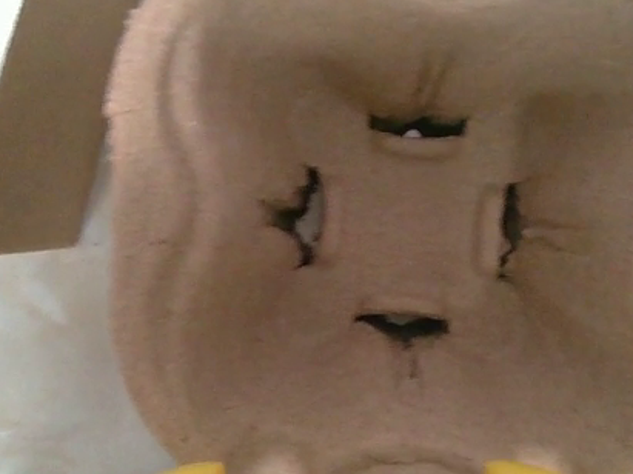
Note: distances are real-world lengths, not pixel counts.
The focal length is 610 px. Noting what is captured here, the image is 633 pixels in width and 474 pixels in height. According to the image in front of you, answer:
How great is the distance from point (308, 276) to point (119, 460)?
0.093 metres

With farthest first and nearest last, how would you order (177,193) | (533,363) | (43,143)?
(43,143)
(533,363)
(177,193)

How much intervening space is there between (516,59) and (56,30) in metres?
0.102

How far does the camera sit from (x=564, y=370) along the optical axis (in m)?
0.118

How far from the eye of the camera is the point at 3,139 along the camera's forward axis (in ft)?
0.442

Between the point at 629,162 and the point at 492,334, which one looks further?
the point at 492,334

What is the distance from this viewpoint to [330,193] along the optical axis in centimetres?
14.2

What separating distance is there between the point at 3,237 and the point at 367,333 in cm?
8.8

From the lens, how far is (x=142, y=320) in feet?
0.332

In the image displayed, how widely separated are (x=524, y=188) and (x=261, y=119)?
6.3cm

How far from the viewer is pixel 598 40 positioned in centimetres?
10.5

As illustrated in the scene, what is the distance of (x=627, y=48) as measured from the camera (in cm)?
10.3

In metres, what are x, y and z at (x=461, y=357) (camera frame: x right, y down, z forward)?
(0.032, 0.026, 0.130)

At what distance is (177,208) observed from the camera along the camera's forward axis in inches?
4.09

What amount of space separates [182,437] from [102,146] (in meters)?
0.103

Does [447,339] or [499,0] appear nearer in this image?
[499,0]

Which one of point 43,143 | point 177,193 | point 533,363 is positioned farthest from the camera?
point 43,143

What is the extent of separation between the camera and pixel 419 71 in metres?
0.118

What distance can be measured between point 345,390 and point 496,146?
0.217 feet

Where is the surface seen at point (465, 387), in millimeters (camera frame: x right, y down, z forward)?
(30, 31, 121)

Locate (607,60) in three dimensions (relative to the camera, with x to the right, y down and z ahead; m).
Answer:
(0.052, -0.032, 0.106)

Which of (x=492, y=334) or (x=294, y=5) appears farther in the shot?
(x=492, y=334)

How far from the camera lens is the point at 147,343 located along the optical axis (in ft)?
0.332
